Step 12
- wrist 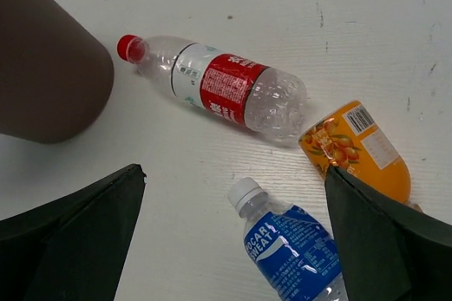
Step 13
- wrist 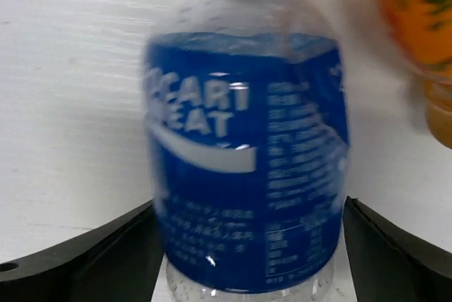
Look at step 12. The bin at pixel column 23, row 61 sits 32 cm from the camera.
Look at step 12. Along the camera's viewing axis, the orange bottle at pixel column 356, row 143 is 25 cm out.
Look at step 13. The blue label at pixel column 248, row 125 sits 7 cm from the gripper's fingertips.
